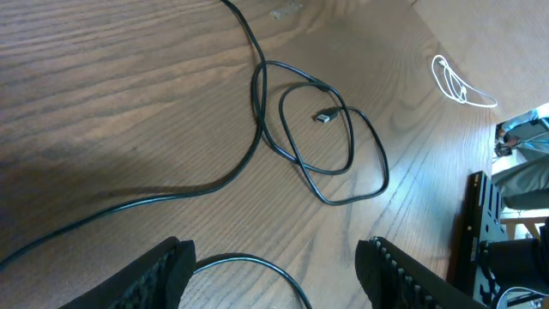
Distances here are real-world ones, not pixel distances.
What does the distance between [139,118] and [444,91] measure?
647 millimetres

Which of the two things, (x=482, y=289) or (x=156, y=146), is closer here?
(x=156, y=146)

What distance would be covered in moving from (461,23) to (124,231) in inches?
34.14

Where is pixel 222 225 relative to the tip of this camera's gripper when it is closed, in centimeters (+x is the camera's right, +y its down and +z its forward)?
(-4.4, 2.4, 13.5)

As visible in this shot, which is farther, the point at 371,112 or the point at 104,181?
the point at 371,112

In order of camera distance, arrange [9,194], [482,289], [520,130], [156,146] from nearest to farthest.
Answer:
[9,194]
[156,146]
[482,289]
[520,130]

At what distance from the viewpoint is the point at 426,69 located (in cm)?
61.4

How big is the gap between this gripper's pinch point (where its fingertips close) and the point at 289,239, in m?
0.171

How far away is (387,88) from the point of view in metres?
0.479

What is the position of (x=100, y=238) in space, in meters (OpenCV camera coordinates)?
(-0.116, 0.055, 0.182)

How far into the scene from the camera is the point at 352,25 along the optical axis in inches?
19.66

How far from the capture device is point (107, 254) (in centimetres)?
18.0

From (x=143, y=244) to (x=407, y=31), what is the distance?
69.7 cm

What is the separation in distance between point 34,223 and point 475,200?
1.852 ft

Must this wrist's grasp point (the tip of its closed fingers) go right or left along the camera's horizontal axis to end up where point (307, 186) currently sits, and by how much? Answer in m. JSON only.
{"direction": "right", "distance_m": 0.034}

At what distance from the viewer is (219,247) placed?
0.727 feet

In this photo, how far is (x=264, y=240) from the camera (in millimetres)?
245

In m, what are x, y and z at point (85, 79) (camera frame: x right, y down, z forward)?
(-0.149, -0.059, 0.214)

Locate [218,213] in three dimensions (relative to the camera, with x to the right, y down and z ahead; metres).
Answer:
(-0.049, 0.049, 0.232)

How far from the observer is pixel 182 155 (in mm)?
234

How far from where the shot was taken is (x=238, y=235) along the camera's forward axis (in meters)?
0.234

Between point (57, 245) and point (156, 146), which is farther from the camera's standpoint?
point (156, 146)

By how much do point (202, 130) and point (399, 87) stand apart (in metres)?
0.397

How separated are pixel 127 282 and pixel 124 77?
215 millimetres

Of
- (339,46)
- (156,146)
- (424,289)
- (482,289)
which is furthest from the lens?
(339,46)

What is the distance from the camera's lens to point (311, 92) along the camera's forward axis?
36.1cm

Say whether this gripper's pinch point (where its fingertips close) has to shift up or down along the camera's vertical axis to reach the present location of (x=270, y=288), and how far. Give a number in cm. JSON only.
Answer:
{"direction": "down", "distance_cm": 7.8}
